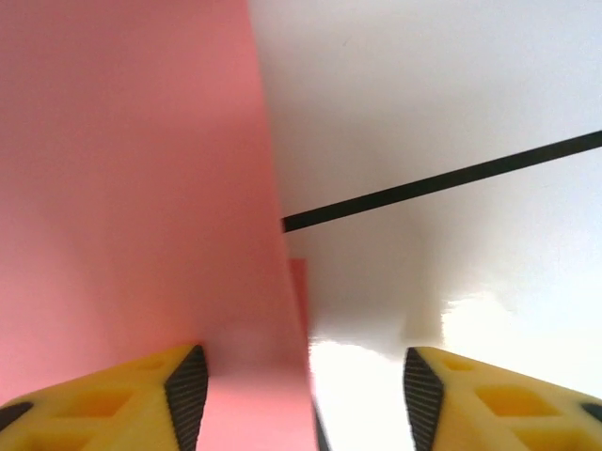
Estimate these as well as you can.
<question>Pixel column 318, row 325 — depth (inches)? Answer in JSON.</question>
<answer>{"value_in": 4.1}</answer>
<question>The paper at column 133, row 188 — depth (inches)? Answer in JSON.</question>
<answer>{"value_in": 3.8}</answer>
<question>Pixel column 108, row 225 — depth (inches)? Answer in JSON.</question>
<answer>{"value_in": 3.9}</answer>
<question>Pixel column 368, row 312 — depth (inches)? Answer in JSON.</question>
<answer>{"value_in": 4.1}</answer>
